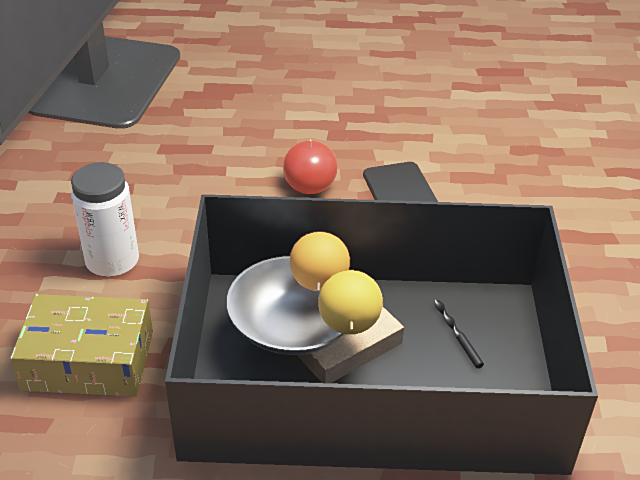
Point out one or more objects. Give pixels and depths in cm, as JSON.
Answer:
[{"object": "jar", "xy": [104, 218], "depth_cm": 102.9}]

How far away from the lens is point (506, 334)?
1.034m

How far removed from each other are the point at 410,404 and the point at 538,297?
28.1cm

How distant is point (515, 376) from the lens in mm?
990

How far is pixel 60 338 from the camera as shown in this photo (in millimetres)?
953

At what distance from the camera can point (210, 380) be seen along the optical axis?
2.721ft

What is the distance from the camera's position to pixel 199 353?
39.61 inches

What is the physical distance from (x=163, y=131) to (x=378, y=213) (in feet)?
1.372

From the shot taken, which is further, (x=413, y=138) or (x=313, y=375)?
(x=413, y=138)

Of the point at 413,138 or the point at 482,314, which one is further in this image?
the point at 413,138

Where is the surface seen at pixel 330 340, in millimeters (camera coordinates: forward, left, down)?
(938, -10, 100)

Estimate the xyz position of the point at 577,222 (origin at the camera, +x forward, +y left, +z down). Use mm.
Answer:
(1181, -323, -22)

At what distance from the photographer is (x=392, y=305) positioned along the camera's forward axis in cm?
106.4

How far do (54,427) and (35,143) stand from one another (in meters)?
0.488

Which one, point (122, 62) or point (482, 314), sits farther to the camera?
point (122, 62)

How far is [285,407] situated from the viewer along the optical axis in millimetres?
847

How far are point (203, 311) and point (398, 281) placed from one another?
0.228 metres

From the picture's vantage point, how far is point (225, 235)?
3.459 ft
